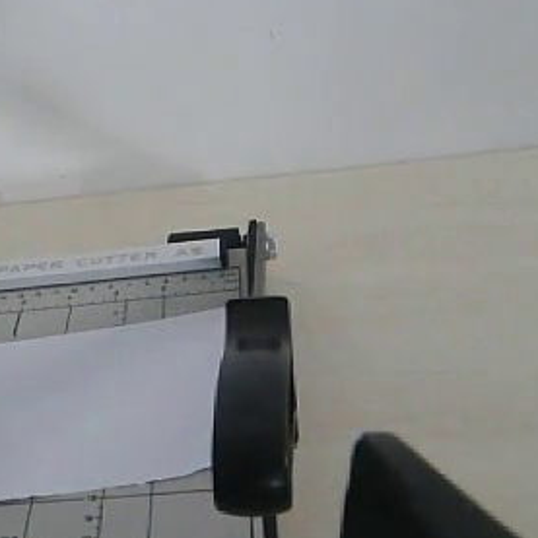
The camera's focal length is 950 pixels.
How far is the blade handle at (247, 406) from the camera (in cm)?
22.6
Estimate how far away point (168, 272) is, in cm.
51.3
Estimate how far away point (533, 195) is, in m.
0.579
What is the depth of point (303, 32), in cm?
59.3
